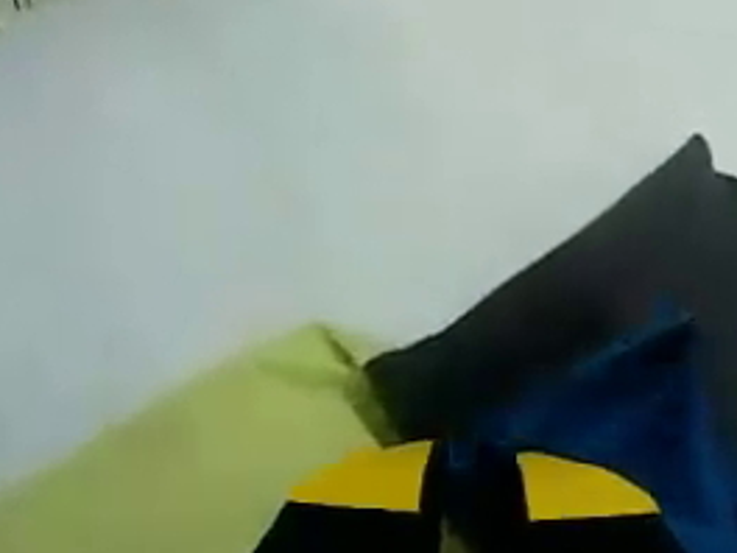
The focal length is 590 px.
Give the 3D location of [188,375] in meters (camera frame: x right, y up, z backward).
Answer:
(-0.054, -0.030, -0.169)

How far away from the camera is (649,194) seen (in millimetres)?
189

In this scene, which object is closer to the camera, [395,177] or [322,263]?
[322,263]

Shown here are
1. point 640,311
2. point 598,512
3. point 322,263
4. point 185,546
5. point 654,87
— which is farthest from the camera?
point 654,87

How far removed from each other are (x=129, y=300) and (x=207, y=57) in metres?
0.133

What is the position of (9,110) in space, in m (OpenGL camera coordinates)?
(-0.179, 0.071, -0.243)

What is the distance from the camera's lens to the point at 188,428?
158 millimetres

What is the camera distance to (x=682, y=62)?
0.838 feet

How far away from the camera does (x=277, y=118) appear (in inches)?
9.12

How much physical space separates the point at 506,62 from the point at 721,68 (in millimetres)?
120

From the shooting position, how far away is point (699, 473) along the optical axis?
0.447ft

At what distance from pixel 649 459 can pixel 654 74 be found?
0.193 meters

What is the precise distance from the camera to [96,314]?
0.180 m

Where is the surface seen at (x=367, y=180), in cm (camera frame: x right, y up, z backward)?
(-0.1, 3.4, -21.1)

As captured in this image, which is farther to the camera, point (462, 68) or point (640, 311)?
point (462, 68)

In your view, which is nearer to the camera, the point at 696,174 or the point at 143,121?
the point at 696,174

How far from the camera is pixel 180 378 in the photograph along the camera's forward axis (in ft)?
0.552

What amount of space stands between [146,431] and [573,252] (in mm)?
139

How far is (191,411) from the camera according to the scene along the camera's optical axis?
0.161 meters

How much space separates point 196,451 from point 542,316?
0.104 metres

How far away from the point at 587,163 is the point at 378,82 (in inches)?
3.77

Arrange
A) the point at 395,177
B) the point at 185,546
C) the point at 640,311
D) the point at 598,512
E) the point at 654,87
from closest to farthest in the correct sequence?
the point at 598,512 < the point at 185,546 < the point at 640,311 < the point at 395,177 < the point at 654,87

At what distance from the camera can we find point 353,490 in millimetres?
94
